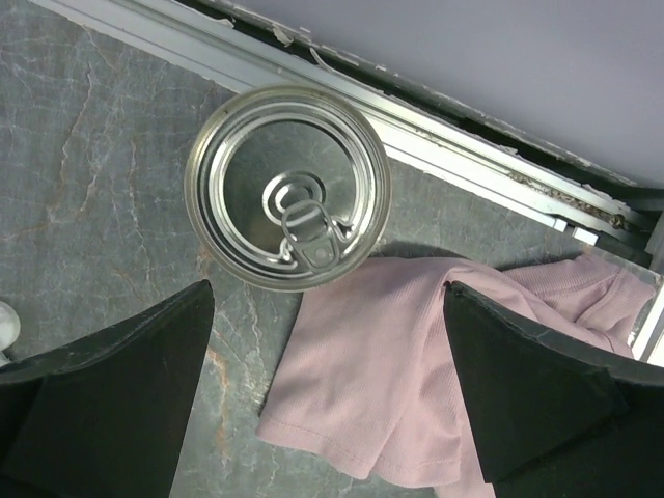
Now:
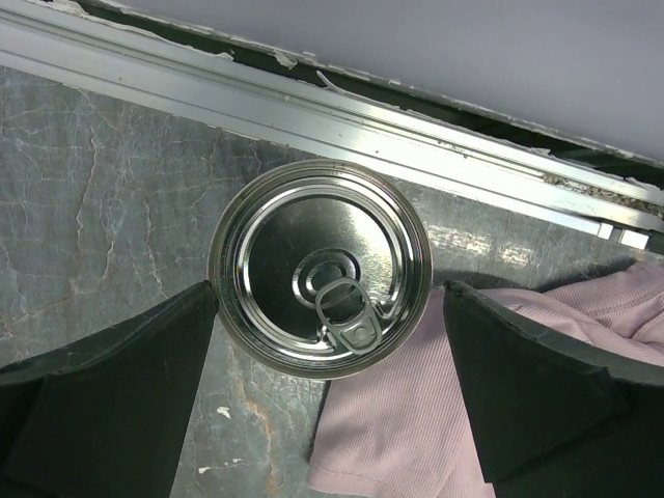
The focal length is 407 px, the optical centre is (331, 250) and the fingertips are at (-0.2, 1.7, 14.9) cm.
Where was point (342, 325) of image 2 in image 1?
[305, 243]
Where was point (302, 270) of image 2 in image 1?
[273, 187]
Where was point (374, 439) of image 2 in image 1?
[325, 391]
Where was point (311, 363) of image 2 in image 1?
[271, 277]
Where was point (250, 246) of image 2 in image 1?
[228, 158]
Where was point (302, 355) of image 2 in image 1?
[263, 268]
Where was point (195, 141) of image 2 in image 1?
[188, 90]
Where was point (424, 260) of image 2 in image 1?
[384, 197]
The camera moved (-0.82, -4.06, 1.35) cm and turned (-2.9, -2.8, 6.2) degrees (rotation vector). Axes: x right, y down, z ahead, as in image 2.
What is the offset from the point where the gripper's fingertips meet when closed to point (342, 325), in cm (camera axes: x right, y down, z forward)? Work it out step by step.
In image 1: (305, 243)
Lens distortion: small
With the camera's turn undone = (305, 243) rotated by (2.9, 2.8, -6.2) degrees = (323, 224)
Disparity in y = 224 - 325 = -101 px
Pixels from centre = 224 - 250 = -26 px
Depth = (focal length · move down - pixels from centre · move ahead) / disparity = (407 · (-4.06) - (-26) · 1.35) / (-101) = (-1652.42 - (-35.1)) / (-101) = -1617.32 / (-101) = 16.0 cm
Right of the camera = (x - centre x) · depth / focal length = (342 - 331) · 16.0 / 407 = 0.4 cm
Down from the camera = (y - centre y) · depth / focal length = (325 - 250) · 16.0 / 407 = 2.9 cm
From the fingertips = (right, down, depth) - fingertips = (0.4, 2.9, 16.0) - (-0.2, 1.7, 14.9) = (0.6, 1.2, 1.1) cm
Is that point where the fingertips would close? maybe
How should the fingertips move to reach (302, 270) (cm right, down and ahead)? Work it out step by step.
In image 1: (273, 187)
Lens distortion: small
With the camera's turn undone = (273, 187) rotated by (2.9, 2.8, -6.2) degrees = (285, 172)
Disparity in y = 172 - 270 = -98 px
Pixels from centre = 172 - 250 = -78 px
Depth = (focal length · move down - pixels from centre · move ahead) / disparity = (407 · (-4.06) - (-78) · 1.35) / (-98) = (-1652.42 - (-105.3)) / (-98) = -1547.12 / (-98) = 15.8 cm
Right of the camera = (x - centre x) · depth / focal length = (302 - 331) · 15.8 / 407 = -1.1 cm
Down from the camera = (y - centre y) · depth / focal length = (270 - 250) · 15.8 / 407 = 0.8 cm
From the fingertips = (right, down, depth) - fingertips = (-1.1, 0.8, 15.8) - (-0.2, 1.7, 14.9) = (-0.9, -0.9, 0.9) cm
Is that point where the fingertips would close? maybe
